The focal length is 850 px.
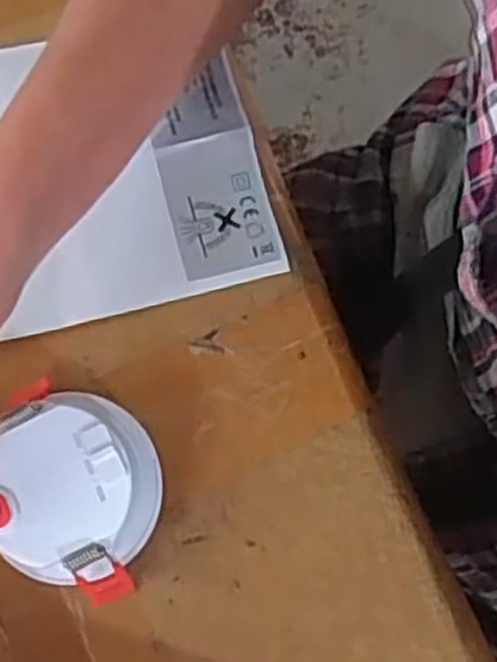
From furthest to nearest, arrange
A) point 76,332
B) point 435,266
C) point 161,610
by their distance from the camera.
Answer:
point 435,266, point 76,332, point 161,610

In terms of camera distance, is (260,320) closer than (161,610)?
No

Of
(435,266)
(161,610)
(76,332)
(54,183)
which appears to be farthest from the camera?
(435,266)

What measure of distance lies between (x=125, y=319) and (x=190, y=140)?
82mm

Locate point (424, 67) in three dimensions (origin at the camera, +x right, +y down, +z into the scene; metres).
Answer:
(0.258, -0.384, 1.371)

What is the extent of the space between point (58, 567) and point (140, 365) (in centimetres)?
9.2

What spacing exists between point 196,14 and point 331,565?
209mm

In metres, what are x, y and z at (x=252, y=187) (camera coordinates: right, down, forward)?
(0.001, -0.059, 0.374)

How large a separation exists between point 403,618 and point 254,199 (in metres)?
0.18

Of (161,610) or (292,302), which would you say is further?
(292,302)

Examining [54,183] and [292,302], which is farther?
[292,302]

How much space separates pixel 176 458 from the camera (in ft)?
1.10

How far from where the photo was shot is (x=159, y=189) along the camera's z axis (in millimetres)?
369

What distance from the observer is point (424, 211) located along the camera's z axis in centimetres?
46.1

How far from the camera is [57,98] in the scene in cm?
29.1

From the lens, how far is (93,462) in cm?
30.0

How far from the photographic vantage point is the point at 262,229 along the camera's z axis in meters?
0.37

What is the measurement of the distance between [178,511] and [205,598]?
0.04 metres

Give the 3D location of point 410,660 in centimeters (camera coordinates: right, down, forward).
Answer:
(6.3, 12.6, 32.1)

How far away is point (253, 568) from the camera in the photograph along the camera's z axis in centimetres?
32.6

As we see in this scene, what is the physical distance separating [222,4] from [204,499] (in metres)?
0.18

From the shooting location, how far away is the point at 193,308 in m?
0.36

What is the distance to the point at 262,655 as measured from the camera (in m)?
0.32
